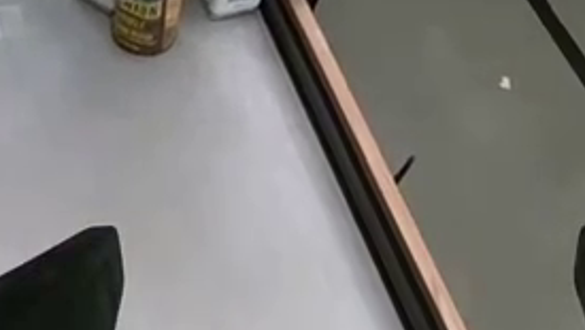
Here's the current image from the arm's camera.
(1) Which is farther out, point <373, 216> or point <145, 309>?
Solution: point <373, 216>
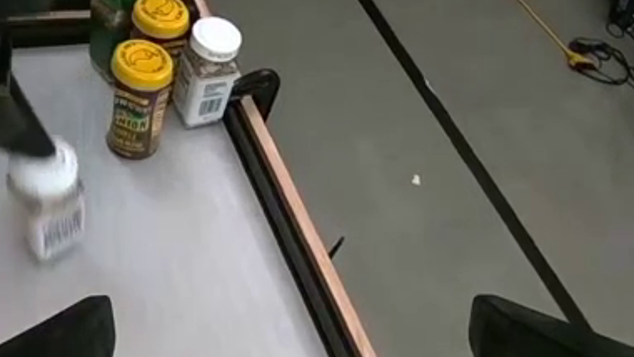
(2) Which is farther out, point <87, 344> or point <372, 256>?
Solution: point <372, 256>
